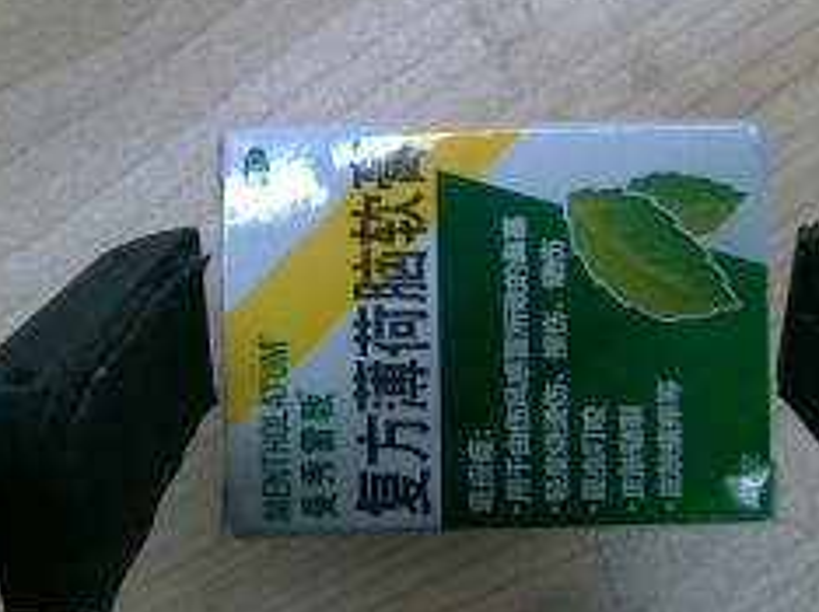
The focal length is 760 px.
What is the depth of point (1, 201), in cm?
12.6
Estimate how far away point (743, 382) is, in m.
0.080
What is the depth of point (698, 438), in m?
0.080
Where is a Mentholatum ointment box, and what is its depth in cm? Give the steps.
Position in the image: (495, 281)
Edges: (227, 332), (766, 320)
Apparent size = √((766 − 227)² + (332 − 320)²) = 539 px
Real size ≈ 5.7 cm
Distance from the camera = focal length × real size / apparent size = 760 × 5.7 / 539 = 8.0 cm
